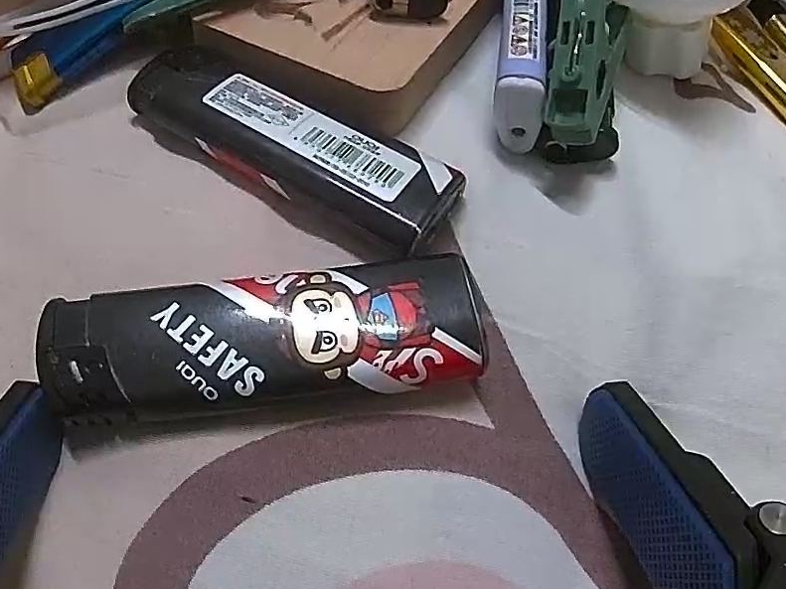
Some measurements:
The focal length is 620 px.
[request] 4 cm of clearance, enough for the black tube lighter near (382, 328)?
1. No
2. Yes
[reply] 2
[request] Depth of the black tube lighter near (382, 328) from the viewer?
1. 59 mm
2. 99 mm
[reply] 2
